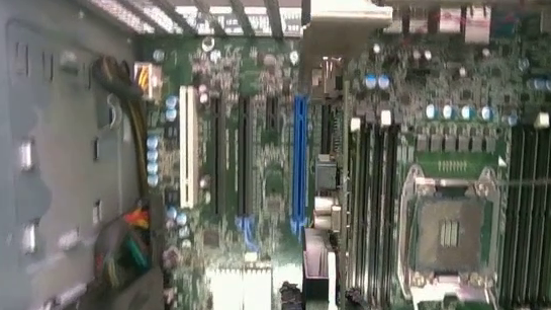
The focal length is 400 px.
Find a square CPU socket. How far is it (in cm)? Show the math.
Location: (450, 224)
Edge pixels: (447, 271), (451, 198)
Span in the image = sqrt((451 - 447)^2 + (271 - 198)^2) = 73 px
Actual span: about 5.7 cm
Distance from the camera = focal length * actual span / span in the image = 400 * 5.7 / 73 = 31.2 cm
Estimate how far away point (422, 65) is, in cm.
29.3
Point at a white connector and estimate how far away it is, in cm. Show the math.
Location: (189, 148)
Edge pixels: (188, 86), (190, 208)
Span in the image = sqrt((190 - 188)^2 + (208 - 86)^2) = 122 px
Actual span: about 8.7 cm
Distance from the camera = focal length * actual span / span in the image = 400 * 8.7 / 122 = 28.5 cm
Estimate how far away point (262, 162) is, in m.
0.300
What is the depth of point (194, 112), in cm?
28.7
